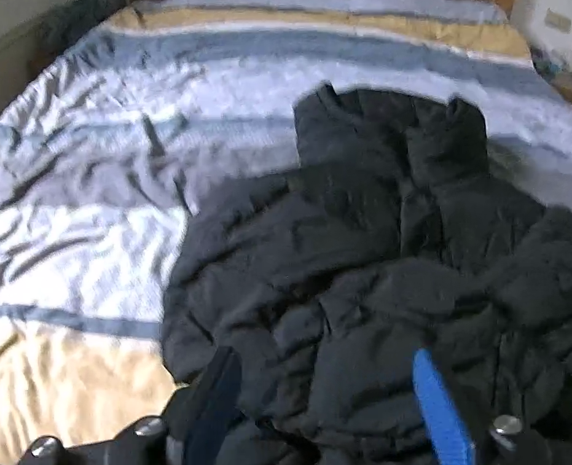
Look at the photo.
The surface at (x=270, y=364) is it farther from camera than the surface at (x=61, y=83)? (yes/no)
no
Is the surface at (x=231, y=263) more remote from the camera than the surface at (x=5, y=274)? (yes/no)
no
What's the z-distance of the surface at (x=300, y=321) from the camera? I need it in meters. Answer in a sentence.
The surface at (x=300, y=321) lies at roughly 0.277 meters from the camera.
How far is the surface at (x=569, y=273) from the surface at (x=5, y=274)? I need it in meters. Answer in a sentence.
The segment joining the surface at (x=569, y=273) and the surface at (x=5, y=274) has a length of 0.702 meters.
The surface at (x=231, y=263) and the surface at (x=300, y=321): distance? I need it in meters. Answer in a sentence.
The surface at (x=231, y=263) and the surface at (x=300, y=321) are 0.086 meters apart.
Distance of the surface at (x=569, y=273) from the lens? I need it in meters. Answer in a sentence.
The estimated depth of the surface at (x=569, y=273) from the camera is 0.307 meters.
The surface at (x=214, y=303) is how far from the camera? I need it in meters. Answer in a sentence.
The distance between the lens and the surface at (x=214, y=303) is 0.309 meters.
